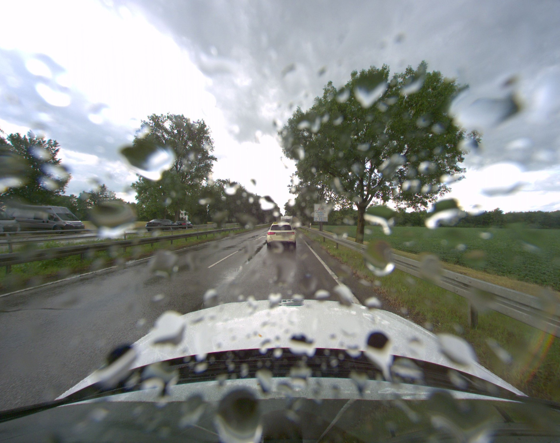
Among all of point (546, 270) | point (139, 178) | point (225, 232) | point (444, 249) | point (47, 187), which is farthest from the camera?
point (139, 178)

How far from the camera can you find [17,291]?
16.4 ft

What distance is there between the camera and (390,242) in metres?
25.8

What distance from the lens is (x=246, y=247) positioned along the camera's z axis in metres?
12.2

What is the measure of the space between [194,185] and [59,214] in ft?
82.4

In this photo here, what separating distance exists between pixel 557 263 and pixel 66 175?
168 ft

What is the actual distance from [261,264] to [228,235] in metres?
17.0

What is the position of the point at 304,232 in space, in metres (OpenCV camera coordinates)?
(2.60, 1.52, 25.82)

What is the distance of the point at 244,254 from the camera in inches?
390

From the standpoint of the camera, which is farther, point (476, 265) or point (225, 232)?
point (225, 232)

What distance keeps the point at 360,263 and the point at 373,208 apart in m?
15.8

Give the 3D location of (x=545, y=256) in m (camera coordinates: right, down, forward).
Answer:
(19.89, 2.73, 15.94)

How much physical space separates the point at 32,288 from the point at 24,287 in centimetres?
75

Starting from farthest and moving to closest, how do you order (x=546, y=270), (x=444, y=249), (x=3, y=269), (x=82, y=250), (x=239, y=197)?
(x=239, y=197) > (x=444, y=249) > (x=546, y=270) > (x=82, y=250) > (x=3, y=269)

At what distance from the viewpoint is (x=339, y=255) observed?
8675 mm

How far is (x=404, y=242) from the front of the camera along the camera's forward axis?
25119 millimetres

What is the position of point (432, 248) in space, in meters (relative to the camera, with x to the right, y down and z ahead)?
(14.12, 2.69, 19.95)

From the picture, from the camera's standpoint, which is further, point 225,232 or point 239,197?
point 239,197

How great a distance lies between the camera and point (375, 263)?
740cm

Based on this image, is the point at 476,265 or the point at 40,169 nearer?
the point at 476,265

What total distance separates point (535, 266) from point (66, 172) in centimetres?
4861

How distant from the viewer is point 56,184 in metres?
29.2

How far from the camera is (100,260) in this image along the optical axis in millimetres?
7839
